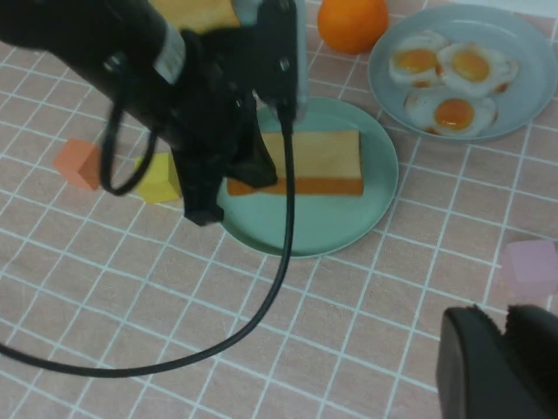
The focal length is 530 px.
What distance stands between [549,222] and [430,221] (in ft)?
0.377

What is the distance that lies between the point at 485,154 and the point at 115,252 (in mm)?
418

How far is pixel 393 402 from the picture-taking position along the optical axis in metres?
0.460

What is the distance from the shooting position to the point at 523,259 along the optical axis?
1.565 ft

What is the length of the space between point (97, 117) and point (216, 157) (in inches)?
14.35

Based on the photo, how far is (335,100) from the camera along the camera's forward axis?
2.056 ft

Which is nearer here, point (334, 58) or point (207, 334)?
point (207, 334)

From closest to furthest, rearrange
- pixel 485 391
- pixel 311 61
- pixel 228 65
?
pixel 485 391
pixel 228 65
pixel 311 61

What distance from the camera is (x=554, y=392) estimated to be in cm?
9.8

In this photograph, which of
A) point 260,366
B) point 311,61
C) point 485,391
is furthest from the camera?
point 311,61

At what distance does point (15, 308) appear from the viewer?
1.765 ft

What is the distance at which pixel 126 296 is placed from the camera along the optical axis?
535mm

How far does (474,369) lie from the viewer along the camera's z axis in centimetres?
8.9

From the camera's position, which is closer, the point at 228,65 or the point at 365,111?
the point at 228,65

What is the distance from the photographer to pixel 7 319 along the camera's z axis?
1.744 ft

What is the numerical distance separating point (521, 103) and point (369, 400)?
386 millimetres

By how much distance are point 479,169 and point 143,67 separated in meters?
0.412

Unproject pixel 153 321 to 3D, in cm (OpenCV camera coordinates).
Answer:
(-12.4, 11.1, 51.8)

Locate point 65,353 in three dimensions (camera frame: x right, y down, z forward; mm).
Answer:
(-206, 139, 509)

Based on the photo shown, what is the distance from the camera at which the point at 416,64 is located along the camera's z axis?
0.651 metres

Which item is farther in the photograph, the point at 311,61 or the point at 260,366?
the point at 311,61

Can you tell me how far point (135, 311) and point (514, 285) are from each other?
1.179ft

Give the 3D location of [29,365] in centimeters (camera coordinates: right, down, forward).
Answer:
(-24.0, 15.0, 50.6)
